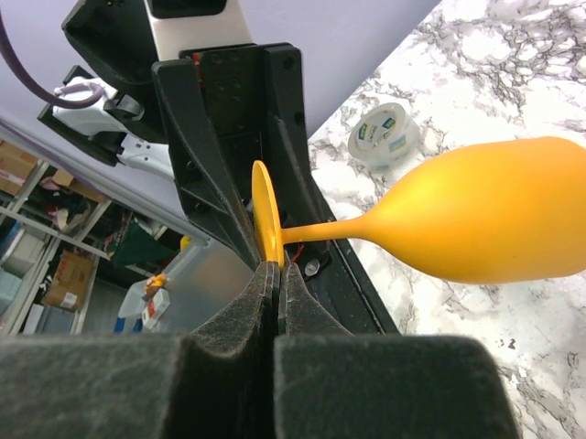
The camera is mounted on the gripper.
If the tape roll were nudged slightly leftward in the image, would it get farther sideways from the marble?

yes

Which direction should a lid resting on the marble be shifted in the image to cover the tape roll instead, right or left?

left

